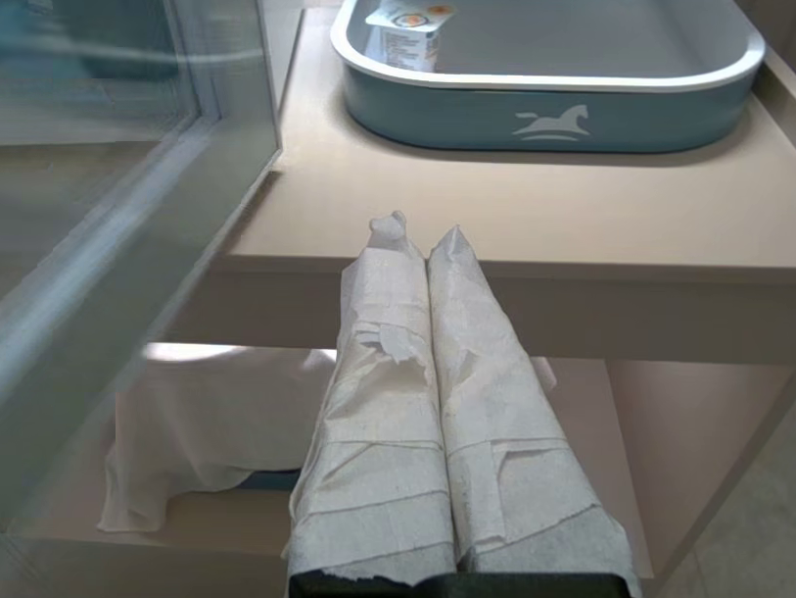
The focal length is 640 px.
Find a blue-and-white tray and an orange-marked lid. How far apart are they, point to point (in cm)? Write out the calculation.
Blue-and-white tray: pixel (551, 119), depth ≈ 46.8 cm
Orange-marked lid: pixel (409, 36), depth ≈ 51.1 cm
Difference in the image plane ≈ 12.9 cm
Depth difference = 51.1 - 46.8 = 4.3 cm
Total distance = sqrt(difference in the image plane^2 + depth difference^2) = sqrt(12.9^2 + 4.3^2) = 13.6 cm
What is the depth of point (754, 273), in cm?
39.6
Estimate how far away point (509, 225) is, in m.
0.427
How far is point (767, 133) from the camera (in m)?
0.493
